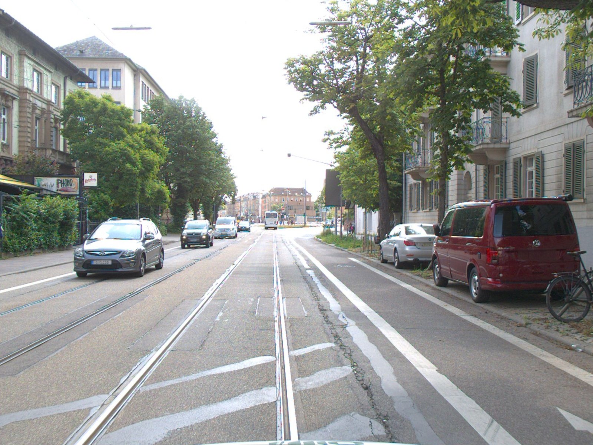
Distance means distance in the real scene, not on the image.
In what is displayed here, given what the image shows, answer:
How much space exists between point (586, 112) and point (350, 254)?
20493 millimetres

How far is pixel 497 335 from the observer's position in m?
8.56

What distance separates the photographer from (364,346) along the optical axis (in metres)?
7.34

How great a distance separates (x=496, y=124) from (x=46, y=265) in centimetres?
1859

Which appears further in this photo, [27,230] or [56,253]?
[56,253]

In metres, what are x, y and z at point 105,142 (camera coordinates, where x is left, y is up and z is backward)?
(12.95, 5.17, -40.21)

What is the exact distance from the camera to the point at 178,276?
1636cm

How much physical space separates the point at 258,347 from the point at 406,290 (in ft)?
24.3

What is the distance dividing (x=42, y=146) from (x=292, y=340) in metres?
39.6

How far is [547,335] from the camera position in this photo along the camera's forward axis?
28.8ft

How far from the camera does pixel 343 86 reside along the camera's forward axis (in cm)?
2317

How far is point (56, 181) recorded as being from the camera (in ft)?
114

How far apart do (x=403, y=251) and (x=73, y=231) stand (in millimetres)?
19378

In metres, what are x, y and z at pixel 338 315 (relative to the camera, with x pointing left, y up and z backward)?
(-0.68, -1.45, -9.78)

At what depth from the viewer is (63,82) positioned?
47.6 meters

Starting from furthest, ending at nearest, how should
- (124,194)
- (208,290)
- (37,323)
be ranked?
(124,194), (208,290), (37,323)

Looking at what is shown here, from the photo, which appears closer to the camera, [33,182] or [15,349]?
[15,349]

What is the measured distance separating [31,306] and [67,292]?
2.28 m

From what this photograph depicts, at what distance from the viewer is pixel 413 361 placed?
6675 mm

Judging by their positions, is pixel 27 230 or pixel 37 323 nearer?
pixel 37 323

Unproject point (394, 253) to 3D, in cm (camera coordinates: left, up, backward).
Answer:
(-333, -101, -2034)

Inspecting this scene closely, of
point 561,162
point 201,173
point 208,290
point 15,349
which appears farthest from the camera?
point 201,173

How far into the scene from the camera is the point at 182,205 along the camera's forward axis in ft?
231
